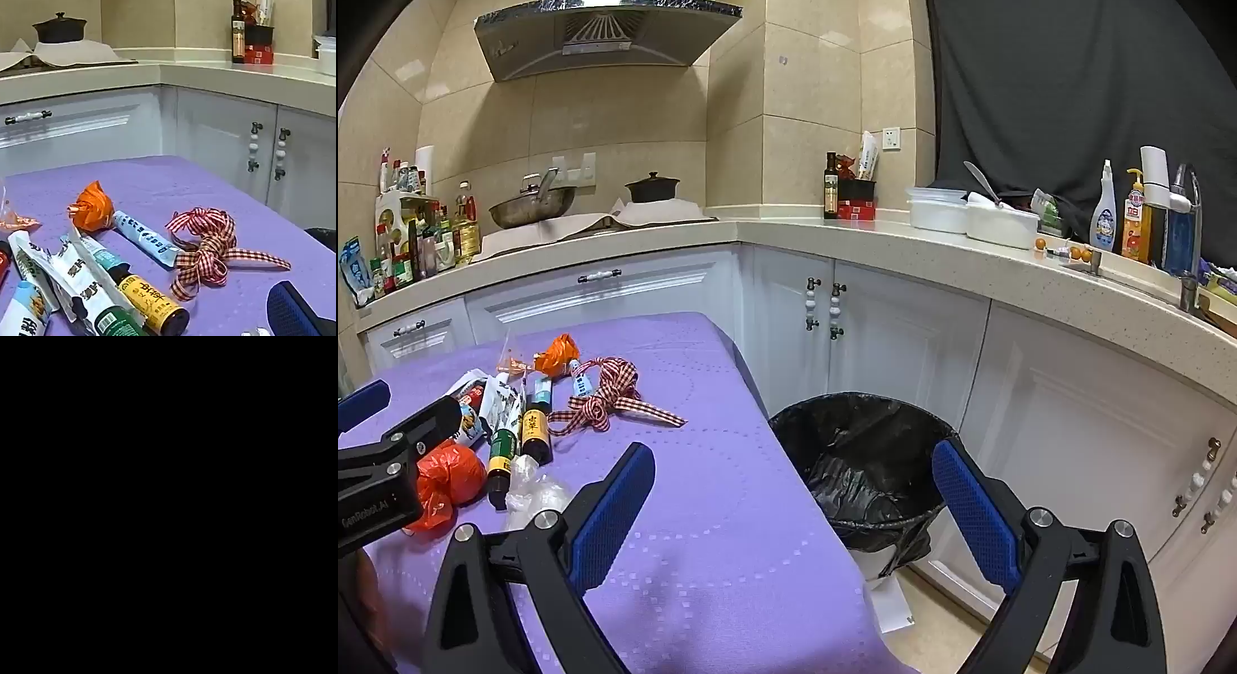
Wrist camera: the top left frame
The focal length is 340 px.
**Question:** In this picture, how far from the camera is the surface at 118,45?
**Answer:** Approximately 1341 millimetres.

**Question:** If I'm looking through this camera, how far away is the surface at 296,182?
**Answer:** Approximately 728 millimetres.

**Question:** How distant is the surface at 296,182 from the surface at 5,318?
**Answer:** Approximately 681 millimetres.

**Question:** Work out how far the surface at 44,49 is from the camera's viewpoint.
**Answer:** Approximately 937 millimetres.

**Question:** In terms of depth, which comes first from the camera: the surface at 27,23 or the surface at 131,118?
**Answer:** The surface at 131,118.

